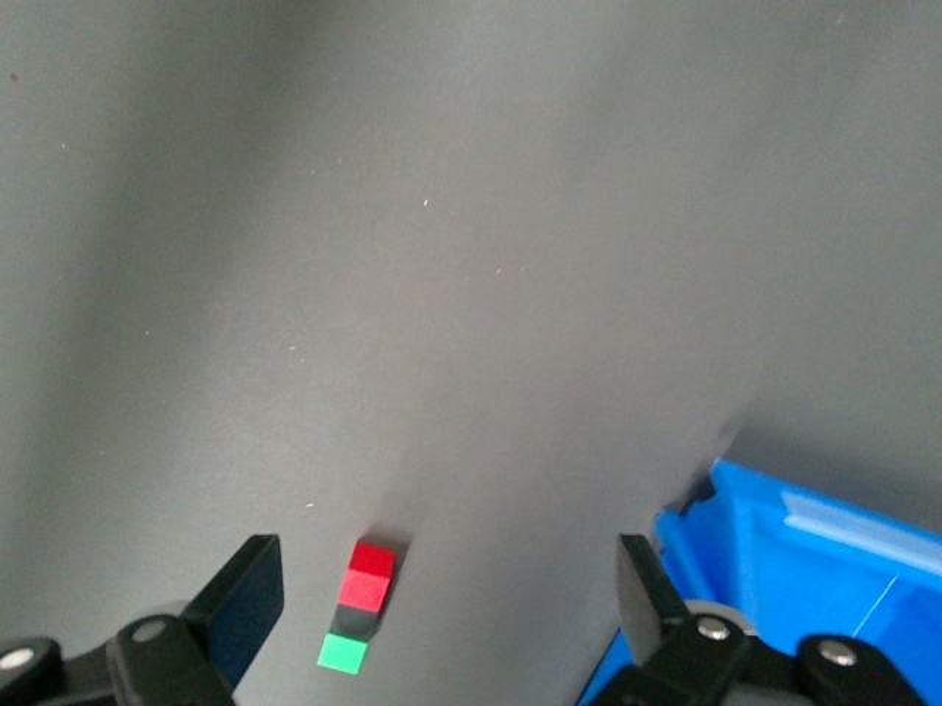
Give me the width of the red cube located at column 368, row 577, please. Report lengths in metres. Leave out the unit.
0.035
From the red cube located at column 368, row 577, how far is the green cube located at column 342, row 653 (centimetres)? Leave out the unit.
9.6
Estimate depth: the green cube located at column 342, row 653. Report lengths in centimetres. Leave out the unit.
48.5
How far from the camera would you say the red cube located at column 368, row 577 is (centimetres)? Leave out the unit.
44.5
